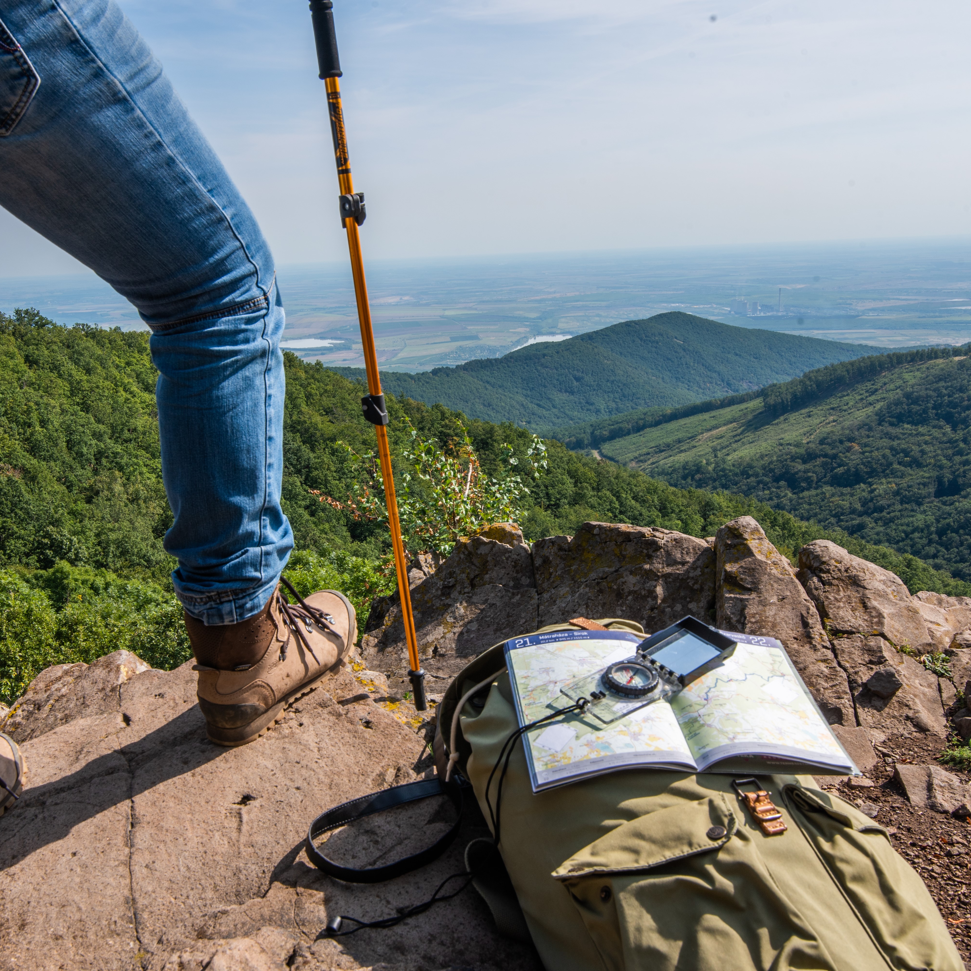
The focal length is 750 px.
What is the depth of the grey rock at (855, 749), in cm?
236.5
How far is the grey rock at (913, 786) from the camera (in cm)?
216.0
